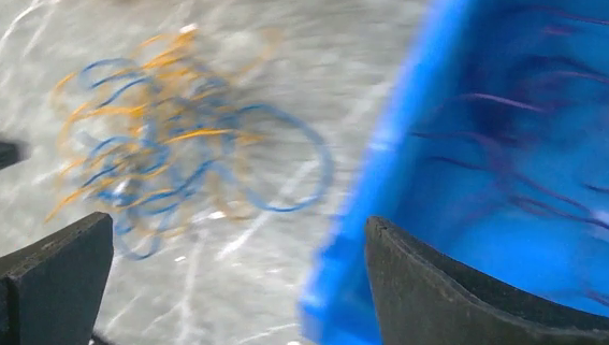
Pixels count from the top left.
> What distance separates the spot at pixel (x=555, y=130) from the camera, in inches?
11 in
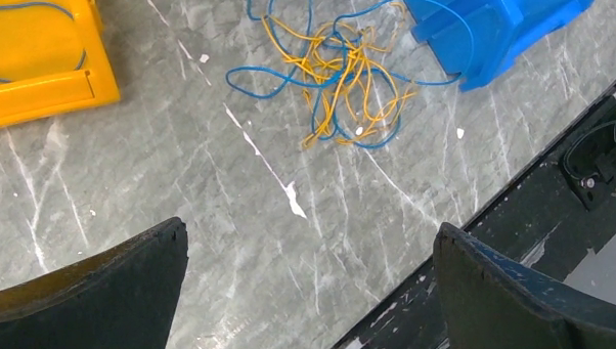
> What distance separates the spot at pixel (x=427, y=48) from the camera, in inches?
16 in
